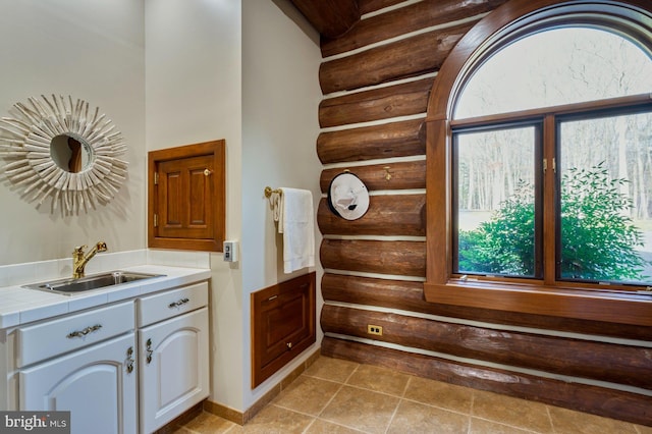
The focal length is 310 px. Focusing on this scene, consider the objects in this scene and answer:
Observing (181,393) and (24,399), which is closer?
(24,399)

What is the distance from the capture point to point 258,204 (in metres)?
2.08

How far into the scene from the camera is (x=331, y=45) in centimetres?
285

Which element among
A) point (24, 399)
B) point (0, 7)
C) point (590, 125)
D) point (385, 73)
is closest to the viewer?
point (24, 399)

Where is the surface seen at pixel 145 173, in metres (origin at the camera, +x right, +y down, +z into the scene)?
(-1.42, -0.34, 2.40)

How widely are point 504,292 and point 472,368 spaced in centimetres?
67

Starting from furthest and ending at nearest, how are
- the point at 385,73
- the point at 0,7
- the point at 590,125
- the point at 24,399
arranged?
1. the point at 385,73
2. the point at 590,125
3. the point at 0,7
4. the point at 24,399

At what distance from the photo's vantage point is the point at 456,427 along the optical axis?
1.88 m

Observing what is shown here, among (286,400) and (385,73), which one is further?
(385,73)

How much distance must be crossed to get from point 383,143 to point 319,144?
0.62m

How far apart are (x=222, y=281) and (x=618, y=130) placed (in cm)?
279

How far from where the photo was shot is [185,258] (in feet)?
7.17

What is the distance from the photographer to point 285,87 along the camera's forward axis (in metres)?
2.42

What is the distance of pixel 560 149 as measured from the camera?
213 cm

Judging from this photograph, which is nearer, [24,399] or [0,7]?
[24,399]

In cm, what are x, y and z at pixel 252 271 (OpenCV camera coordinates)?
(-49, 36, 203)

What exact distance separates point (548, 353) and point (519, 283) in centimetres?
48

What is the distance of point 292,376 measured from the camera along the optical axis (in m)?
2.43

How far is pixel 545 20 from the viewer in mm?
2129

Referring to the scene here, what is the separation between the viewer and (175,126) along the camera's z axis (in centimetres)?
223

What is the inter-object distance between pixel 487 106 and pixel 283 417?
2.64m

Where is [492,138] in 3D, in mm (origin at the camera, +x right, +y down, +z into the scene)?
(1268, -601, 2330)

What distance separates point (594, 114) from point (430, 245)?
1.37m
